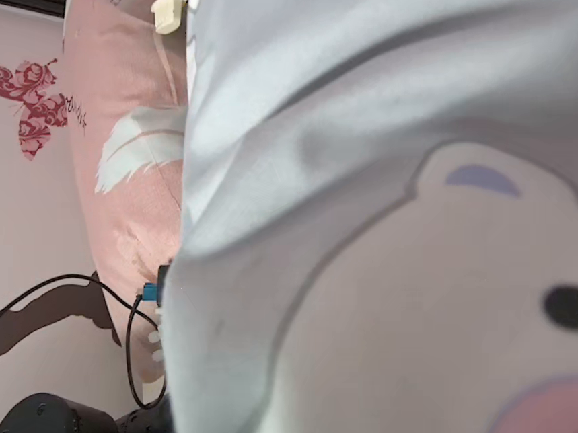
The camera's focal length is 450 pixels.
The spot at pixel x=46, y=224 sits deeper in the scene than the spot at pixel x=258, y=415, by 29.0 in.
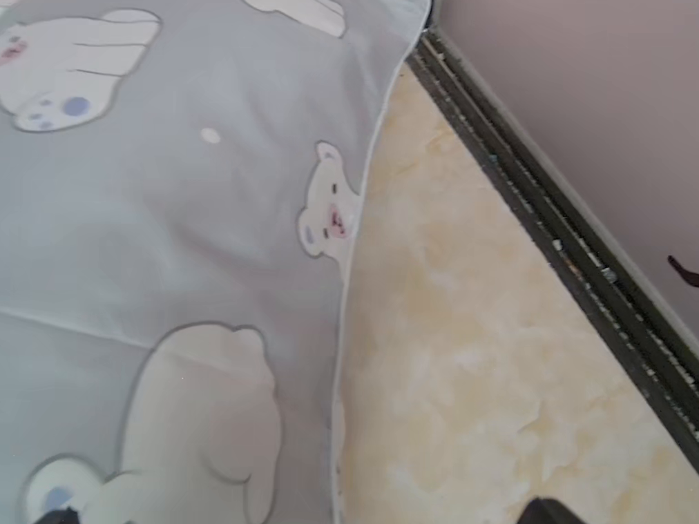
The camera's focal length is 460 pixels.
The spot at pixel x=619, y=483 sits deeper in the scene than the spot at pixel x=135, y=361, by 4.5 in.
